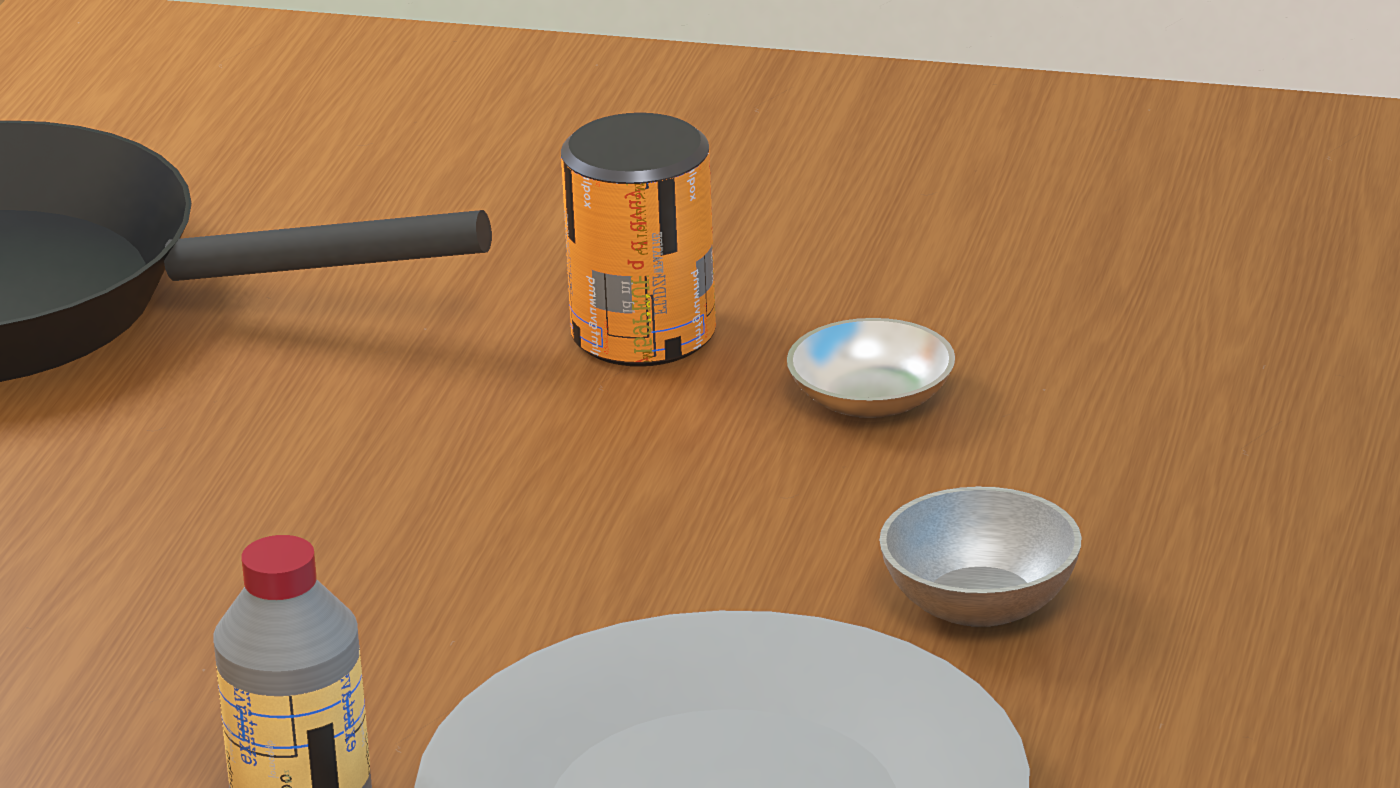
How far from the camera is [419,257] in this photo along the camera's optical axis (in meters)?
2.08

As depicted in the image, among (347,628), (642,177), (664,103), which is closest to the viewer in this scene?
(347,628)

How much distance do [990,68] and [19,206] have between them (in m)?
0.56

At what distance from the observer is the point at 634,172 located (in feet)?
6.64

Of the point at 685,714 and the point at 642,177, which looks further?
the point at 642,177

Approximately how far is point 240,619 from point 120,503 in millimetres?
296

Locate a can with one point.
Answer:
(639, 238)

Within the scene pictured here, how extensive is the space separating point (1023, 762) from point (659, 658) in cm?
18.2

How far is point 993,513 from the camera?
6.239 ft

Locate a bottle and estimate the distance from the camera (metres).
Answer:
(290,676), 1.694 metres

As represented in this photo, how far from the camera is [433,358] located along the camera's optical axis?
2094 millimetres

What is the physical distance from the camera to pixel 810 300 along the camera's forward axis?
213.4 cm

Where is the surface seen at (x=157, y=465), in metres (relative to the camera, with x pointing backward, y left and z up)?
(-2.011, 0.264, -0.035)

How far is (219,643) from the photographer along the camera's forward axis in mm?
1708

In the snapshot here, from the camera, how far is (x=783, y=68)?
237.9 centimetres

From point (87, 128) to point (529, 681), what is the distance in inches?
22.51

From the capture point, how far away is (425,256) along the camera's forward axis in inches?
81.84

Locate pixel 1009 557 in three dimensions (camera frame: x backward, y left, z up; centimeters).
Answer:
(-189.7, -14.2, -7.5)
